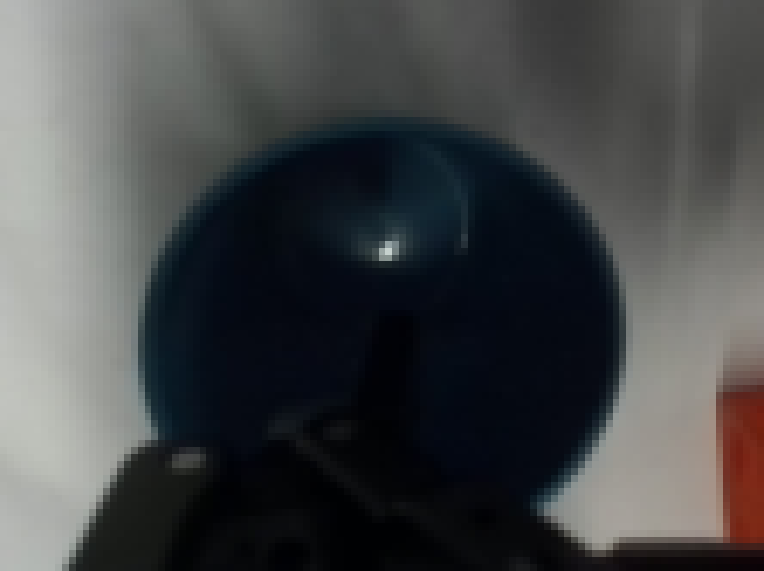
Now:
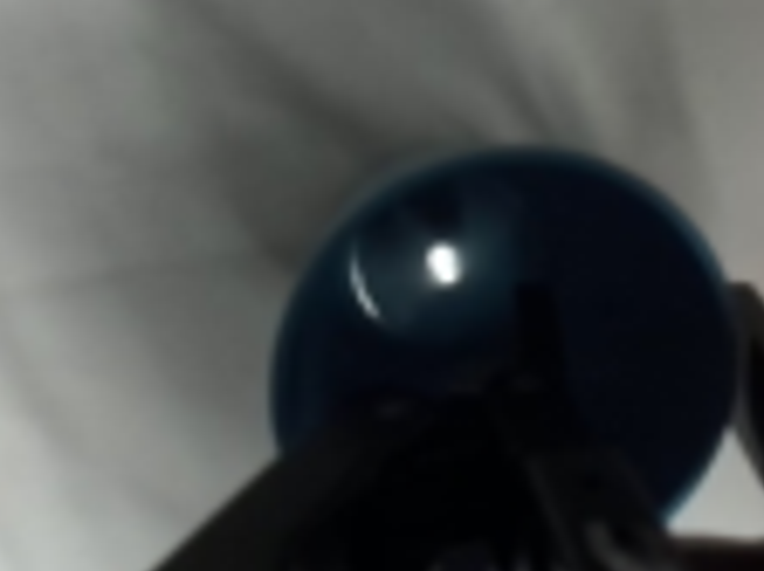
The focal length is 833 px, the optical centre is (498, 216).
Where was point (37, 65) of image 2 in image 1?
[28, 19]
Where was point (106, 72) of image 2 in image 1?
[92, 48]
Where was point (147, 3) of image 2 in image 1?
[155, 0]
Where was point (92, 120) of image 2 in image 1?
[62, 87]
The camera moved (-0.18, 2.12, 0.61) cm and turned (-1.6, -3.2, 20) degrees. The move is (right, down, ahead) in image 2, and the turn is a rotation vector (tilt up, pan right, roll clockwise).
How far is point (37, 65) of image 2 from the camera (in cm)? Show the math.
In image 1: (28, 19)
Lens distortion: small
With the camera's turn undone = (28, 19) rotated by (1.6, 3.2, -20) degrees = (44, 162)
Disparity in y = 162 − 65 = 97 px
Pixels from centre = 162 − 216 = -54 px
Depth = (focal length × move down − pixels from centre × move ahead) ÷ disparity = (833 × 2.12 − (-54) × 0.61) ÷ 97 = (1765.96 − (-32.94)) ÷ 97 = 1798.9 ÷ 97 = 18.5 cm
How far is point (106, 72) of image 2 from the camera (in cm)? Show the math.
In image 1: (92, 48)
Lens distortion: small
With the camera's turn undone = (92, 48) rotated by (1.6, 3.2, -20) degrees = (110, 167)
Disparity in y = 167 − 72 = 95 px
Pixels from centre = 167 − 216 = -49 px
Depth = (focal length × move down − pixels from centre × move ahead) ÷ disparity = (833 × 2.12 − (-49) × 0.61) ÷ 95 = (1765.96 − (-29.89)) ÷ 95 = 1795.85 ÷ 95 = 18.9 cm
